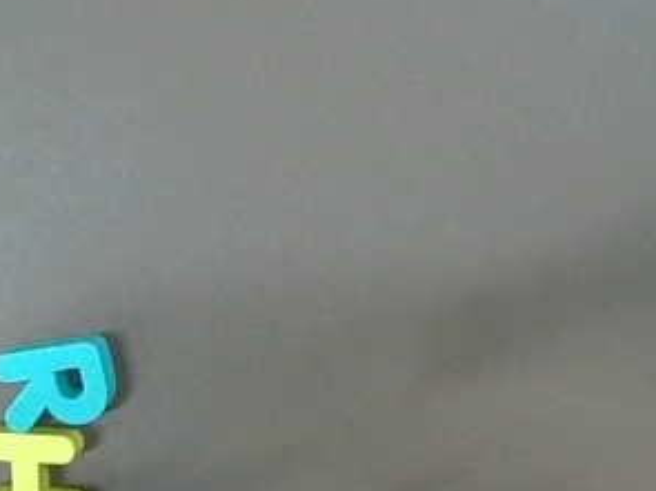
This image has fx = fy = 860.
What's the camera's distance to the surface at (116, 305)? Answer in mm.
That's 267 mm.
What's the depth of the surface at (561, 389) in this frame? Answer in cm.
25.5 cm, roughly.
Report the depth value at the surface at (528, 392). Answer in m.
Around 0.256 m.
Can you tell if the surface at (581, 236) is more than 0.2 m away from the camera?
yep
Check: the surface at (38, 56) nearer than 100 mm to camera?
nope
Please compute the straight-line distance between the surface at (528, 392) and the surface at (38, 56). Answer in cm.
They're about 17.5 cm apart.
